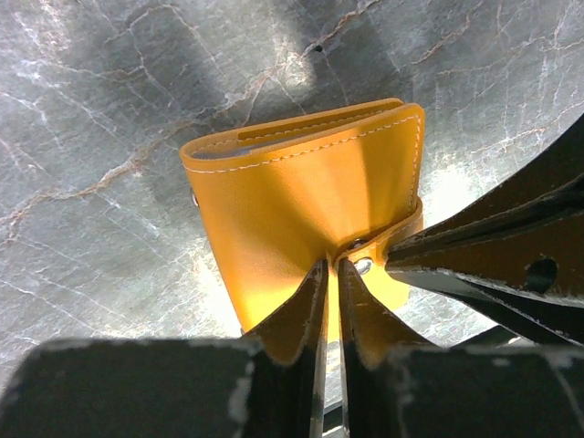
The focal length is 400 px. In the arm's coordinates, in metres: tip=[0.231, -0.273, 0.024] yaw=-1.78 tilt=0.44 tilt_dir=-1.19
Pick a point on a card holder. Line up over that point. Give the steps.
Card holder: pixel (310, 182)
Where the gripper would land: (317, 240)
Error right in the picture ≈ -0.007 m
Error up in the picture ≈ 0.041 m
Picture right, in the arm's axes = (cos(yaw), sin(yaw)) = (cos(-1.78), sin(-1.78)) = (-0.208, -0.978)
Picture up, in the arm's axes = (-sin(yaw), cos(yaw)) = (0.978, -0.208)
Move = error right * picture right + error up * picture up = -0.007 * (-0.208, -0.978) + 0.041 * (0.978, -0.208) = (0.042, -0.002) m
New position = tip + move = (0.231, -0.273) + (0.042, -0.002) = (0.273, -0.275) m
Length of the move = sqrt(0.042^2 + (-0.002)^2) = 0.042 m
Lined up already (within 0.02 m)? 0.042 >= 0.02, so no
